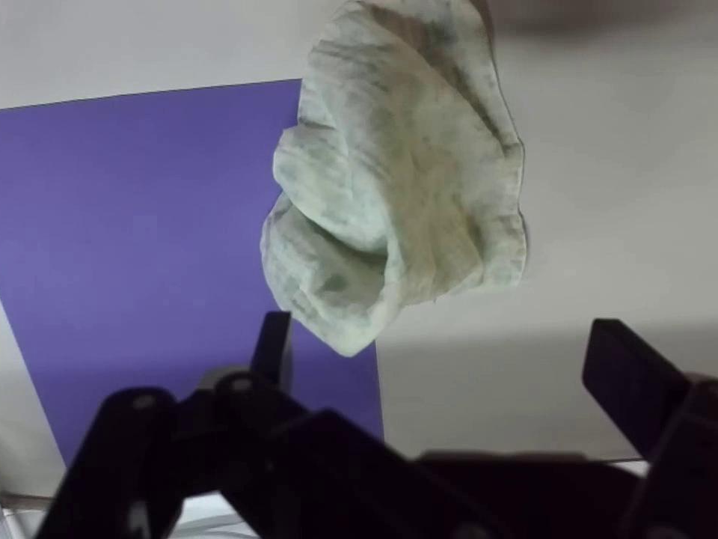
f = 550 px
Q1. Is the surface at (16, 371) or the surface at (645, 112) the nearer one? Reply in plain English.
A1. Between the surface at (16, 371) and the surface at (645, 112), the lens is nearest to the surface at (645, 112).

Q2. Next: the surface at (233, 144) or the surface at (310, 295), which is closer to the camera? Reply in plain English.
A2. The nearer to the camera, of the surface at (233, 144) and the surface at (310, 295), is the surface at (310, 295).

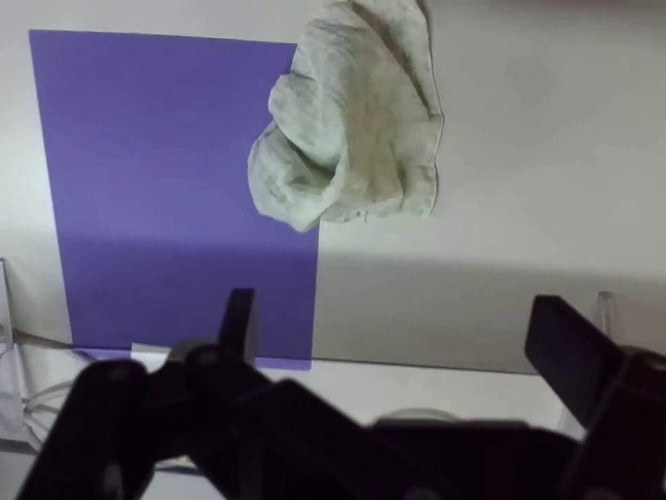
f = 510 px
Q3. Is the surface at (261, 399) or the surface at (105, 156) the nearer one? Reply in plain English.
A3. Between the surface at (261, 399) and the surface at (105, 156), the lens is nearest to the surface at (261, 399).

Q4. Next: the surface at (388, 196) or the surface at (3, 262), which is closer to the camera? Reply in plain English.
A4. The nearer to the camera, of the surface at (388, 196) and the surface at (3, 262), is the surface at (388, 196).

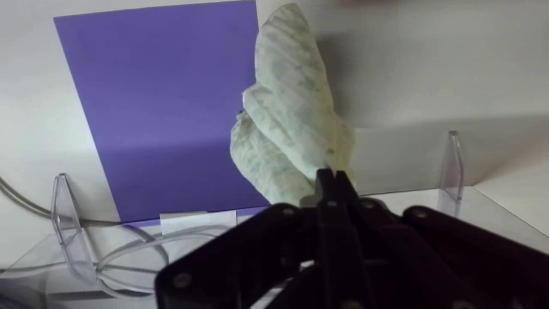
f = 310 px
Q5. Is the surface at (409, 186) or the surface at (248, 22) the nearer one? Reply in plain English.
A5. Between the surface at (409, 186) and the surface at (248, 22), the lens is nearest to the surface at (248, 22).

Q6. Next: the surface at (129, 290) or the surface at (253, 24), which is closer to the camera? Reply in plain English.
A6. The nearer to the camera, of the surface at (129, 290) and the surface at (253, 24), is the surface at (253, 24).

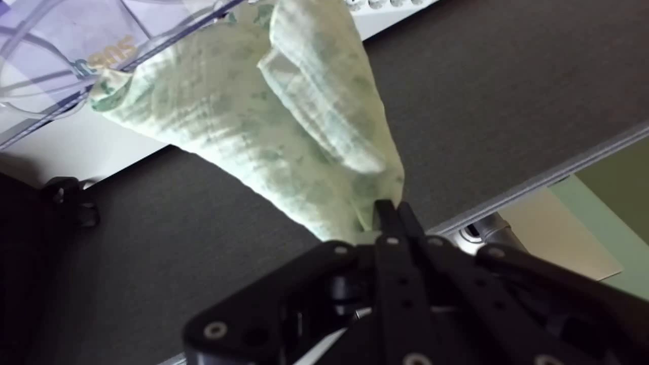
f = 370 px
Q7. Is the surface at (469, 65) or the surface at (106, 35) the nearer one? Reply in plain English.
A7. Between the surface at (469, 65) and the surface at (106, 35), the lens is nearest to the surface at (106, 35).

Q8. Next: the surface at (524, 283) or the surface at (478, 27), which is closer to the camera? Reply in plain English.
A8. The nearer to the camera, of the surface at (524, 283) and the surface at (478, 27), is the surface at (524, 283).

